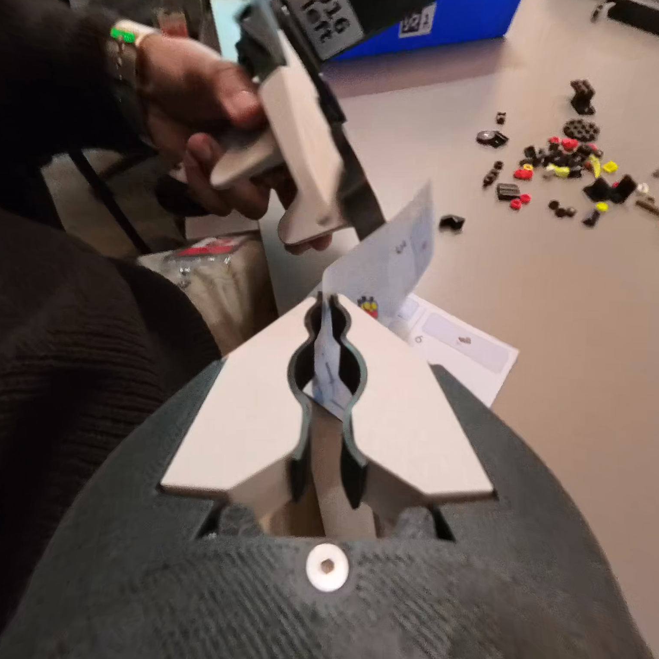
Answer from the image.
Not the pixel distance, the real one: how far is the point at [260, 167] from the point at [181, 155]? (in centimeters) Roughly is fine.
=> I'd say 12 cm.
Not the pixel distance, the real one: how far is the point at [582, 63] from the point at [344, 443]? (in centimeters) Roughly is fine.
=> I'd say 56 cm.
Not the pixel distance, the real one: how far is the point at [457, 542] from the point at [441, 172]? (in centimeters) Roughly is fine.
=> I'd say 32 cm.
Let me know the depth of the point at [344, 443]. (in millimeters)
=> It's roughly 77 mm from the lens.
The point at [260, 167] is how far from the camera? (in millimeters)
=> It's roughly 145 mm from the lens.
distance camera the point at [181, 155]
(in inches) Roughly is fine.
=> 9 in.
